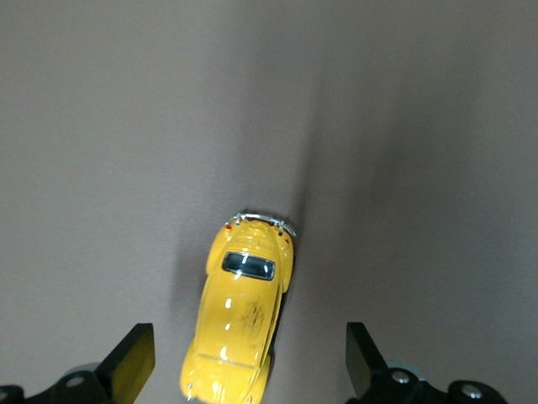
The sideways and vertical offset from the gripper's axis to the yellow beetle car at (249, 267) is 0.1 centimetres to the left and 3.0 centimetres up.
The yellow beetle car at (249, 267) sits 3.1 centimetres from the gripper's fingertips.
